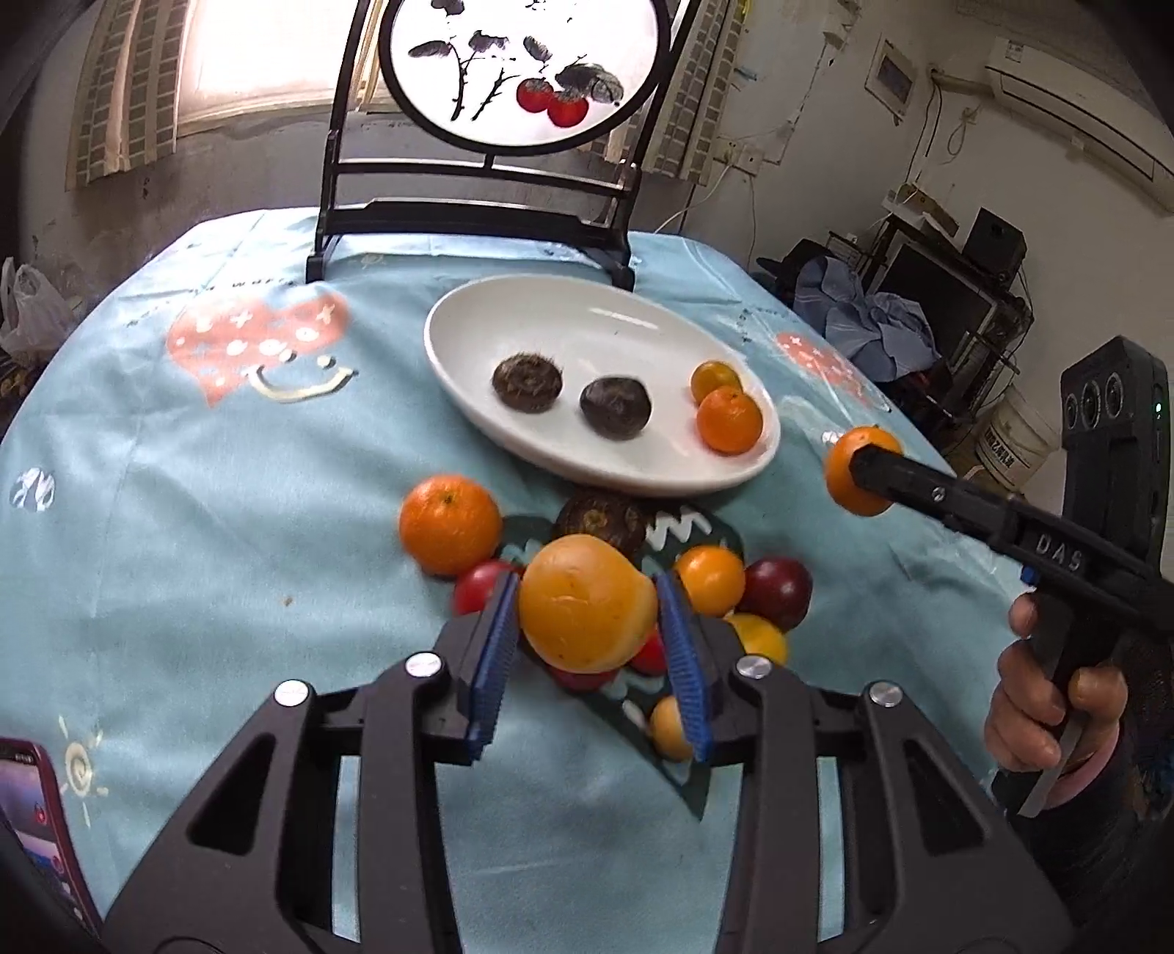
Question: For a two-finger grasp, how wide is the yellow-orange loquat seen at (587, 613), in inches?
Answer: Around 1.4in

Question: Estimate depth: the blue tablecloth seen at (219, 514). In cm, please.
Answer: Around 16.4cm

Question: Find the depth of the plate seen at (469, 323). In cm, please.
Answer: Around 31.1cm

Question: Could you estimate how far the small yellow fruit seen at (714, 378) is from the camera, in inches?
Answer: Around 12.6in

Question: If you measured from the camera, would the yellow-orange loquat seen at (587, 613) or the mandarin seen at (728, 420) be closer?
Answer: The yellow-orange loquat

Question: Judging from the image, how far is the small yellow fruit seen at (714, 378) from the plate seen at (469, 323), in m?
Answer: Around 0.184m

